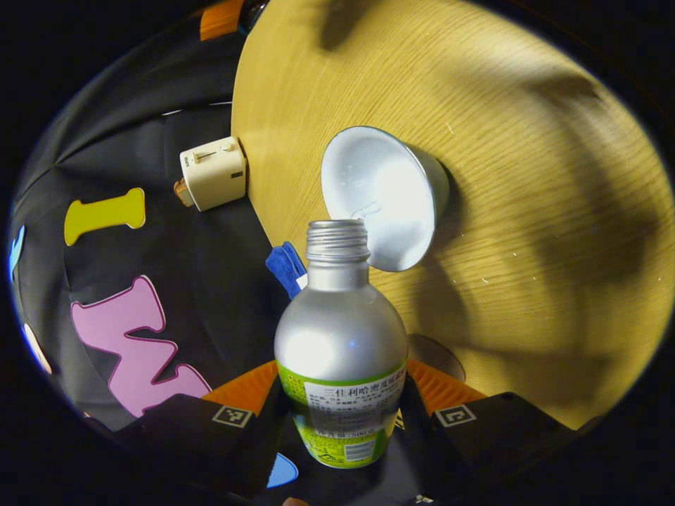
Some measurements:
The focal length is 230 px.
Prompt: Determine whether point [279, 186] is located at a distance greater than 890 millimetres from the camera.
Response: No.

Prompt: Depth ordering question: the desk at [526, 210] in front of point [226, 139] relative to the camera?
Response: Yes.

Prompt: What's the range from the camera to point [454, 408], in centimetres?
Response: Approx. 6.2 centimetres.

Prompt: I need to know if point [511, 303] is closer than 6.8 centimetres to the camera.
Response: No.

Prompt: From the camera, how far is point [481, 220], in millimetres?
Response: Approx. 115 millimetres.

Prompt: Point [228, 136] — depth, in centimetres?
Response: Approx. 62.9 centimetres.

